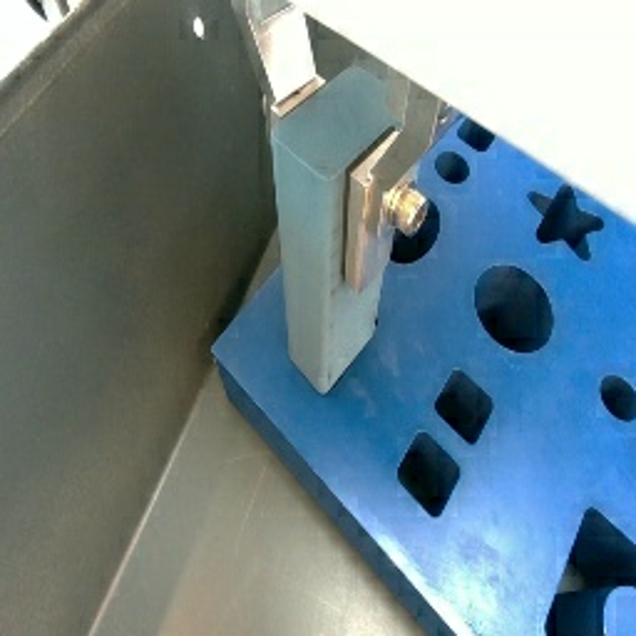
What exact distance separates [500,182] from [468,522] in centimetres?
16.3

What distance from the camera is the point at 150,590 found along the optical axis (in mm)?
199

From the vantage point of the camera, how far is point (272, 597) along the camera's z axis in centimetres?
19.9

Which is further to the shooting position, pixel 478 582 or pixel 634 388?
pixel 634 388

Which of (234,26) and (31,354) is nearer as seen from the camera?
(31,354)

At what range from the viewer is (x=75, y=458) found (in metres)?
0.17

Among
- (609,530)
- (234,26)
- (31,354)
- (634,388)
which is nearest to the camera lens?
(31,354)

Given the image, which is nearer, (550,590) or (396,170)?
(396,170)

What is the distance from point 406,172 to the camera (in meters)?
0.11

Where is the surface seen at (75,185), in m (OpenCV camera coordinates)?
(-0.096, -0.041, 0.156)

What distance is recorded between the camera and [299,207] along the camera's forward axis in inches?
4.86

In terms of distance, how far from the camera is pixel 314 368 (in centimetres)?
17.8

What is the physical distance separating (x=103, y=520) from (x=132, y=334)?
0.234ft

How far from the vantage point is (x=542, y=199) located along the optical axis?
24.4cm

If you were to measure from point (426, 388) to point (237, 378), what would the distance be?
0.09 meters

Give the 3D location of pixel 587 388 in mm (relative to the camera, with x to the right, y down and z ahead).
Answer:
(139, 27, 192)

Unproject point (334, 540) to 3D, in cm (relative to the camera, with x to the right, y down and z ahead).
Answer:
(1.3, 9.1, 21.0)

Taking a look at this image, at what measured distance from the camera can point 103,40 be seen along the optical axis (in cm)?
15.8

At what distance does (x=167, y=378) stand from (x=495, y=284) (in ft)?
0.65

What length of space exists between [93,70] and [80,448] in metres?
0.12

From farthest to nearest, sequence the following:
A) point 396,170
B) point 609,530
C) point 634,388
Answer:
point 634,388
point 609,530
point 396,170

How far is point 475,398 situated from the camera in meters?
0.20

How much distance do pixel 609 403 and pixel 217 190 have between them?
23.5cm
